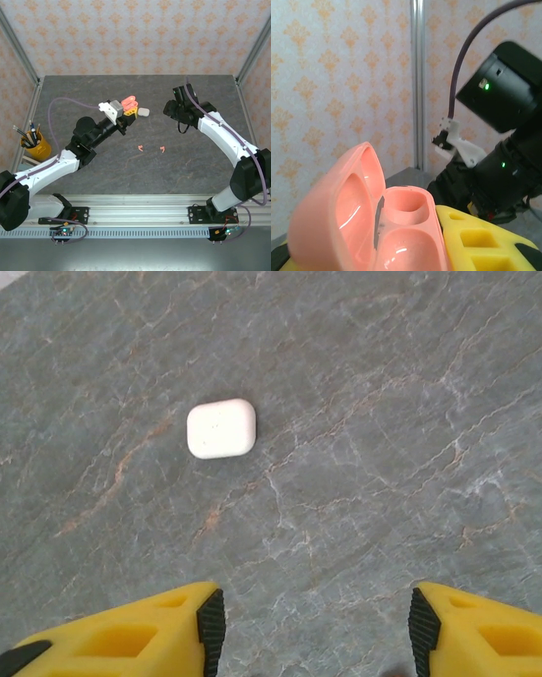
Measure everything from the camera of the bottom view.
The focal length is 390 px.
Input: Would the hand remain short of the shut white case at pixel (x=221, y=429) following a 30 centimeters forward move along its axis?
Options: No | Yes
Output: No
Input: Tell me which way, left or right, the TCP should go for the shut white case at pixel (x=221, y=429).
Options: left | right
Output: left
